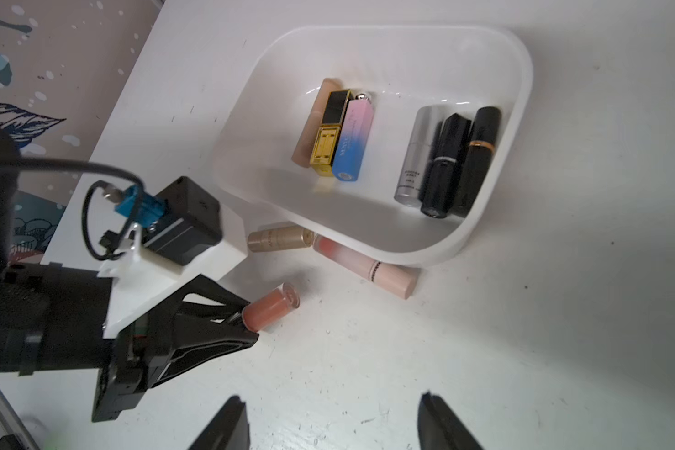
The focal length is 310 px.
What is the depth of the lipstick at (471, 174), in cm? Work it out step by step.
Physical span: about 8.3 cm
Opposite edges: (458, 215), (493, 107)
Span in pixels = sqrt((493 - 458)^2 + (215 - 107)^2) = 114 px
Distance = focal length * physical span / span in pixels = 310 * 8.3 / 114 = 22.6 cm
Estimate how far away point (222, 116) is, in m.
0.409
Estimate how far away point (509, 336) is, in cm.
20.2
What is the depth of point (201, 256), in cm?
15.5
